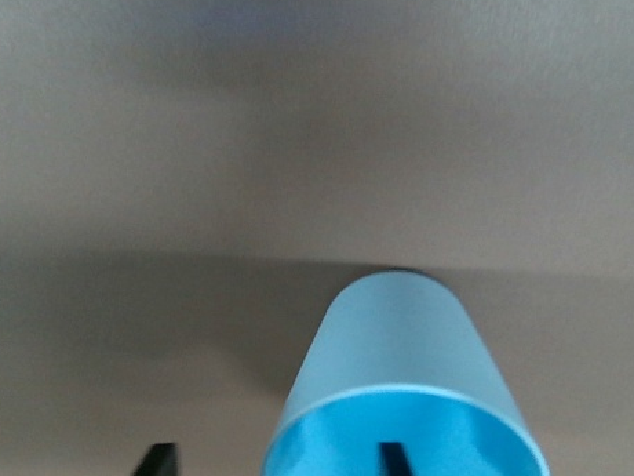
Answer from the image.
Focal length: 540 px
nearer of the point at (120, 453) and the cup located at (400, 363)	cup located at (400, 363)
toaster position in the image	No toaster in this image.
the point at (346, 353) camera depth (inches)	5.8
